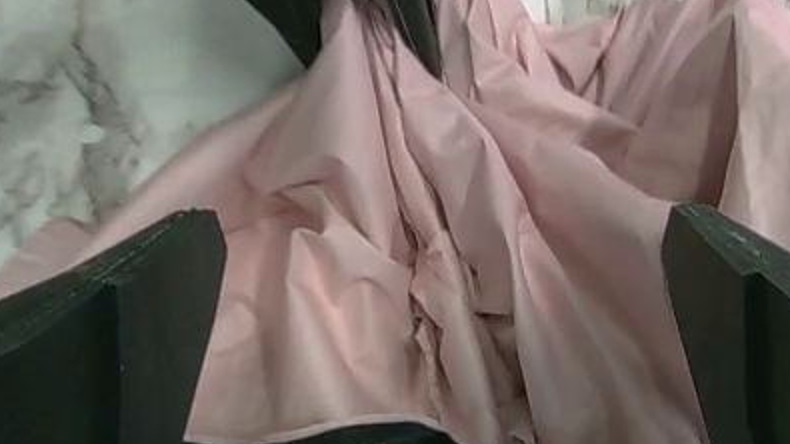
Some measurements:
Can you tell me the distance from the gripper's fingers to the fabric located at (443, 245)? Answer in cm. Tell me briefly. 4.5 cm from the fingertips.
